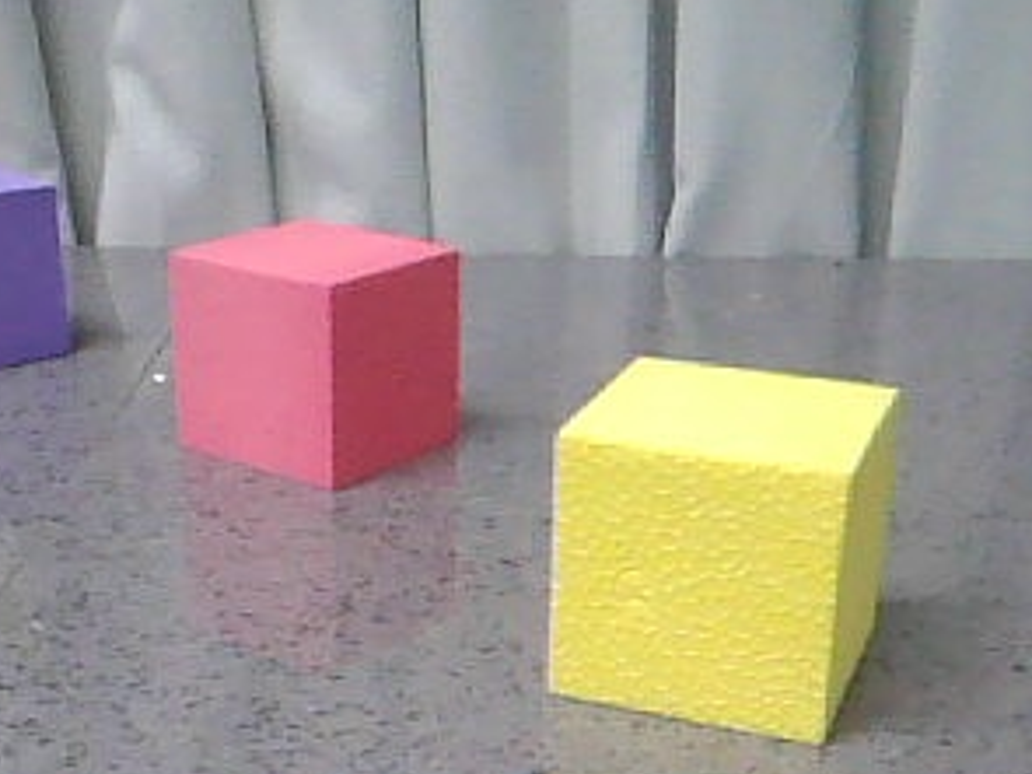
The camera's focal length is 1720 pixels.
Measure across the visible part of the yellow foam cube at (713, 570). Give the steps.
Actual span ≈ 8.1 cm
Edges: (696, 723), (738, 368)
Apparent span = √((738 − 696)² + (723 − 368)²) = 357 px
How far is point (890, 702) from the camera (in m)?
0.370
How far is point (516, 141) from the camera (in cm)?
75.2
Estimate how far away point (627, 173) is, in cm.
75.6
